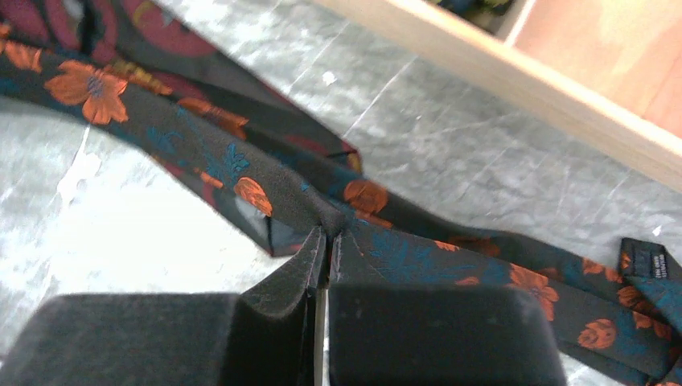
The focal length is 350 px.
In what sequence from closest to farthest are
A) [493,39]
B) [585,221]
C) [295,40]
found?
1. [493,39]
2. [295,40]
3. [585,221]

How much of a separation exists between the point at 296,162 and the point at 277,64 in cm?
5.6

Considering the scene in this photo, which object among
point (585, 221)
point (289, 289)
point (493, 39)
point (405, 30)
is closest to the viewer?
point (289, 289)

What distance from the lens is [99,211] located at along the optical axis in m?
0.200

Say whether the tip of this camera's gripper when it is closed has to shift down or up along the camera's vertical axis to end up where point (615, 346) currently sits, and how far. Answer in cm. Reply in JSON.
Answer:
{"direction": "down", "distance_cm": 7.5}

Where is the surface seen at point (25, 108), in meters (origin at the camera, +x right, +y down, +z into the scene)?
(-0.178, -0.046, 0.190)

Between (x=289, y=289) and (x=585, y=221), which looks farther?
(x=585, y=221)

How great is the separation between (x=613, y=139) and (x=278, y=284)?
0.188 meters

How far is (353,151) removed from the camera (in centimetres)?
19.5

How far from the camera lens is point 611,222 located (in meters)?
0.214

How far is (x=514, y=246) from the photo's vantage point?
20.5 cm

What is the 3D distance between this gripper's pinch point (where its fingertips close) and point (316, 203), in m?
0.019

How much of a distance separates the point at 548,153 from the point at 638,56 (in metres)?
0.073

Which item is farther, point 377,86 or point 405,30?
point 377,86

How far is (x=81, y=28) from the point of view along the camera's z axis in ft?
0.580

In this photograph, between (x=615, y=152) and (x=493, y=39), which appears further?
(x=615, y=152)

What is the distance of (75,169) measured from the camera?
0.196 m

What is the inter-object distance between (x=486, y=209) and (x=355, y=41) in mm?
124

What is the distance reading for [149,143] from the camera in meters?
0.189

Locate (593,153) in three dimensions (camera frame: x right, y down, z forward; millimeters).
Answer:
(148, -23, 208)

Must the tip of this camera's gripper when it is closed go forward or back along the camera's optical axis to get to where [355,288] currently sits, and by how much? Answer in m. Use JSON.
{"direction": "back", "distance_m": 0.115}

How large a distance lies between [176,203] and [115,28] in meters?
0.097

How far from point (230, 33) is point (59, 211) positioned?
142 millimetres

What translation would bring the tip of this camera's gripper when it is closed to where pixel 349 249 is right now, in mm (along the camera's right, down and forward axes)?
(6, 0, -37)

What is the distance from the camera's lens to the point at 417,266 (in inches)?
6.90

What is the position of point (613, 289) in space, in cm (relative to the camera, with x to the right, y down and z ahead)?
(16.5, 6.1, 21.4)

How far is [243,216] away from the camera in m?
0.199
